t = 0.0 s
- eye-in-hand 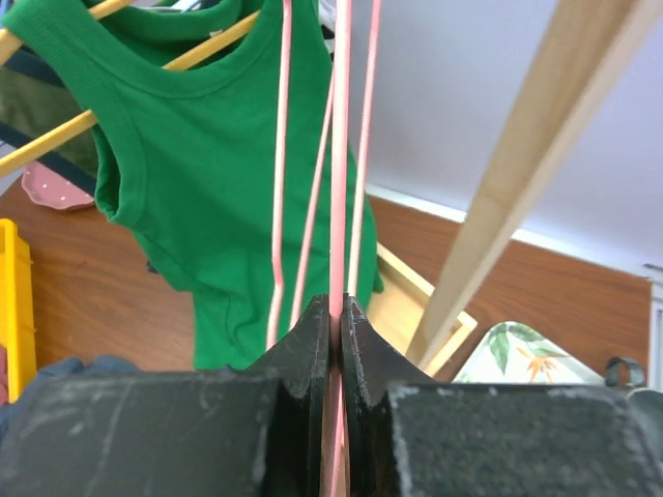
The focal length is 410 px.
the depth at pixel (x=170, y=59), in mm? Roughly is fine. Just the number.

348

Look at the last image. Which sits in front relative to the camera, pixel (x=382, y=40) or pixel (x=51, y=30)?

pixel (x=51, y=30)

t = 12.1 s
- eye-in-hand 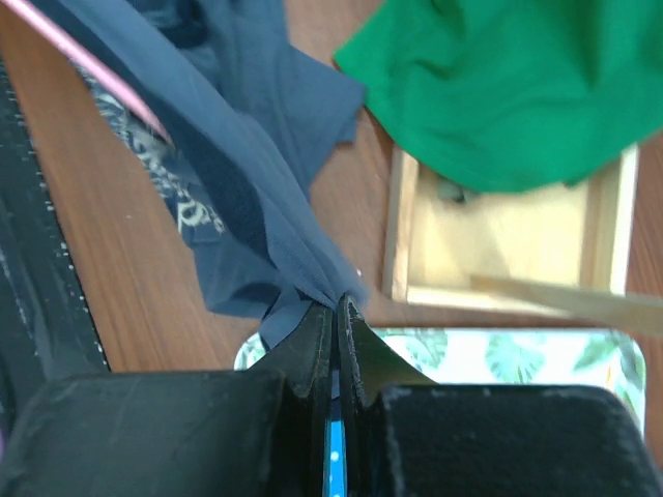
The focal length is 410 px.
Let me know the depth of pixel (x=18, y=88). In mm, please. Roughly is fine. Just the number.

418

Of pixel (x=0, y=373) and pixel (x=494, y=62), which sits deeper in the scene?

pixel (x=0, y=373)

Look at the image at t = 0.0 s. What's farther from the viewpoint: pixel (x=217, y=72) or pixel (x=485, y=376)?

pixel (x=485, y=376)

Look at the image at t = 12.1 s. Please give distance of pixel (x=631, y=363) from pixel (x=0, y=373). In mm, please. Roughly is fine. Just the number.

679

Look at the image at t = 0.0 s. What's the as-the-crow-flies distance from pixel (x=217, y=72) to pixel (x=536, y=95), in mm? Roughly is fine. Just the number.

321

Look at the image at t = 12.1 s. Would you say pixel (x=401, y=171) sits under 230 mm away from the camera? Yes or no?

No.

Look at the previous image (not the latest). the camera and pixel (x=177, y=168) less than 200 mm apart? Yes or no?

No.

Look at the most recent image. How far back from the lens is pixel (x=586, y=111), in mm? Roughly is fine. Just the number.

367

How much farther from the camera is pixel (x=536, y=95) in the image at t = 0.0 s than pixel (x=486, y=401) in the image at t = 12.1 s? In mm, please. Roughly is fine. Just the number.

90

